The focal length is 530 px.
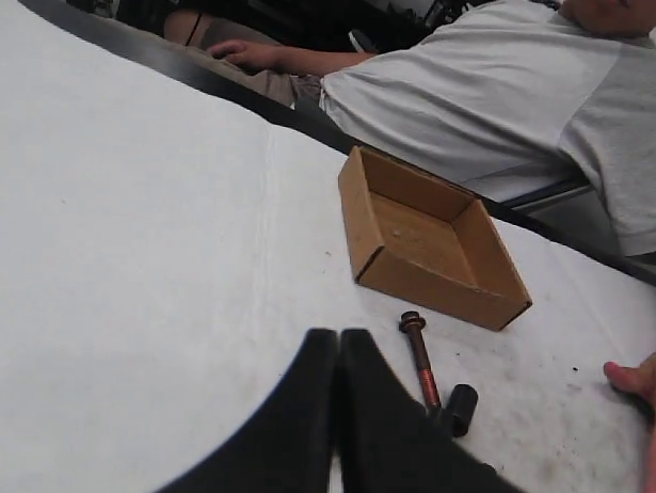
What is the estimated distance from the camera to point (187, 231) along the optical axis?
354mm

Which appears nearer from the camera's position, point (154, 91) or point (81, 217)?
point (81, 217)

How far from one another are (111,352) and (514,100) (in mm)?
629

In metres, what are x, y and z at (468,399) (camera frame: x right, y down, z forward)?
(0.093, 0.101, 0.353)

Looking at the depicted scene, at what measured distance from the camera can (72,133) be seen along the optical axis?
369 mm

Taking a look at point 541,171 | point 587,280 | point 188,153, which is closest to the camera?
point 188,153

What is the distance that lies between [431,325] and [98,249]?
0.244m

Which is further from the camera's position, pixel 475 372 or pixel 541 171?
pixel 541 171

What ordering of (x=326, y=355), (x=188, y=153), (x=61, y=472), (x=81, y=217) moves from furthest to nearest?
(x=188, y=153) > (x=81, y=217) > (x=61, y=472) > (x=326, y=355)

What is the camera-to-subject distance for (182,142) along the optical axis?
1.407ft

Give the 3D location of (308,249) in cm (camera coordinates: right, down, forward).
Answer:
(-1.5, 0.2, 40.6)

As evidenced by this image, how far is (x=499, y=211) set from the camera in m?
0.670

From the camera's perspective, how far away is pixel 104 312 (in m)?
0.278

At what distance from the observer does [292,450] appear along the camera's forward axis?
0.071 meters

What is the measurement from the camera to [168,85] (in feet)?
1.591

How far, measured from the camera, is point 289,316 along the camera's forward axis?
0.342m

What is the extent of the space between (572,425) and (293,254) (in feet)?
0.810

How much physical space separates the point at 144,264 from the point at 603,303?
0.522 meters

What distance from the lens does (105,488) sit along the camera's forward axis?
0.718ft

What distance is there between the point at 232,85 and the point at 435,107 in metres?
0.308

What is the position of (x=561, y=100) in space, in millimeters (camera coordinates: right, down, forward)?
(315, -196, 704)

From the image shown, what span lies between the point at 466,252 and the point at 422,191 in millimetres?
75

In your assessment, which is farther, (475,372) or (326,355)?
(475,372)
